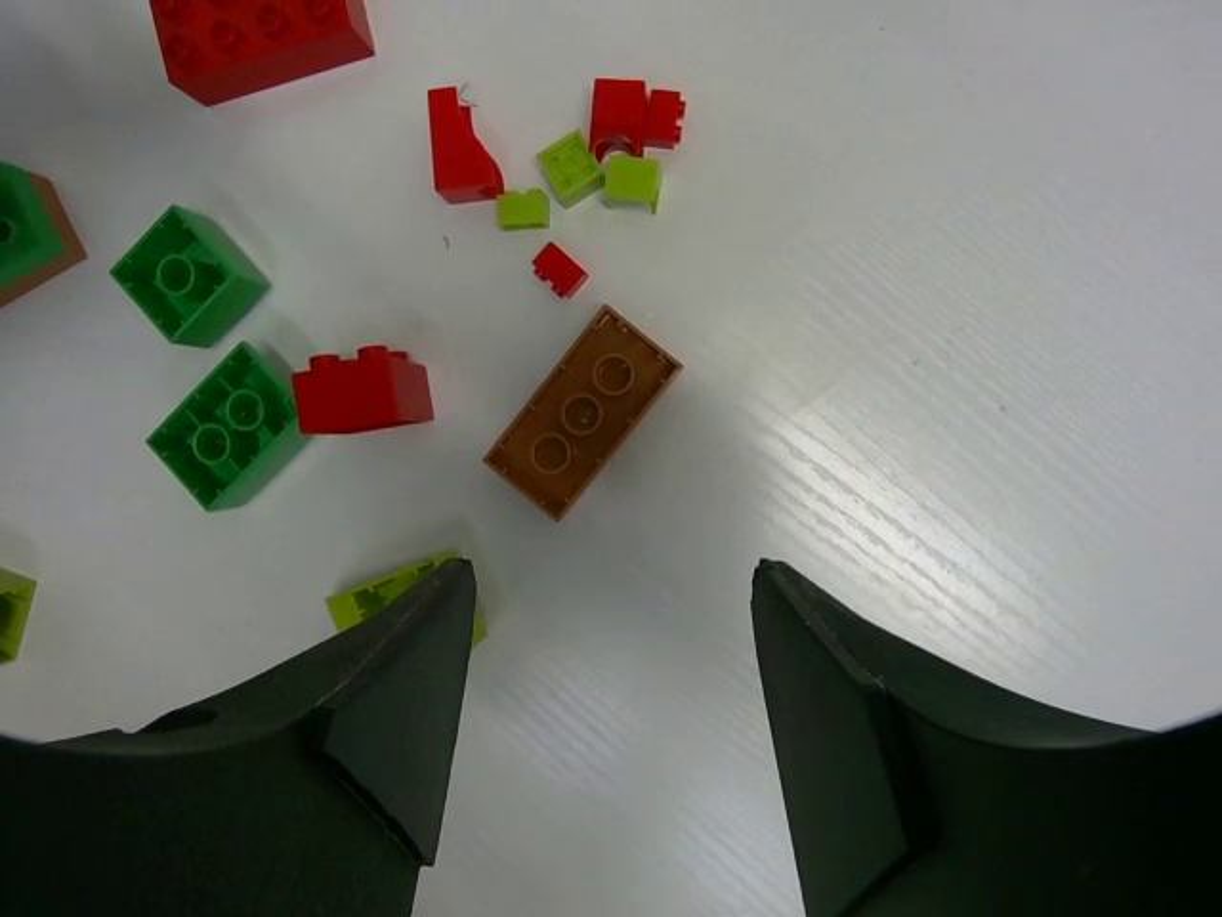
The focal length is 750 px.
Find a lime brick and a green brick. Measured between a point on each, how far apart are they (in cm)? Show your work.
Lime brick: pixel (569, 167), depth ≈ 23.5 cm
Green brick: pixel (188, 277), depth ≈ 24.7 cm
Gap in the image plane ≈ 13.2 cm
Depth gap = 24.7 − 23.5 = 1.2 cm
Straight-line distance = √(gap in the image plane² + depth gap²) = √(13.2² + 1.2²) = 13.3 cm
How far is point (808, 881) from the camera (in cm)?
10.9
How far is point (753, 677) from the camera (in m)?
0.247
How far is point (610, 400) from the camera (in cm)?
24.1
